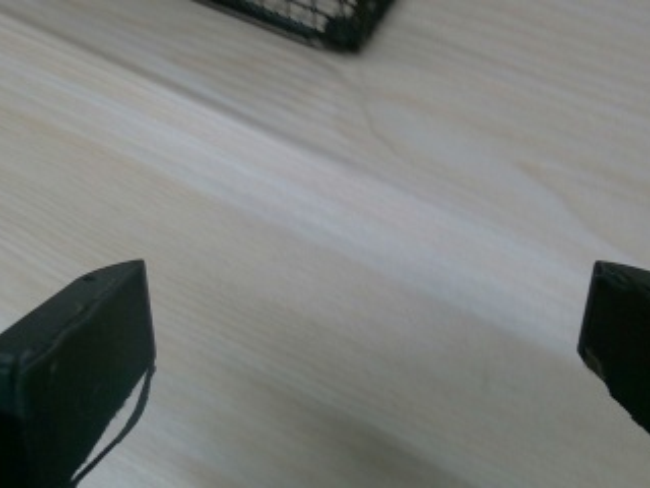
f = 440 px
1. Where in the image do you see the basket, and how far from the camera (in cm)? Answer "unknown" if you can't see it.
<323, 21>, 21 cm
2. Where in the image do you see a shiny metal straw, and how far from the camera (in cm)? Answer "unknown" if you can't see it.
unknown
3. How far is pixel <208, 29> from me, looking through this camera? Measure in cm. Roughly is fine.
about 20 cm
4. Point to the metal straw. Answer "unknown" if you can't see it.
unknown
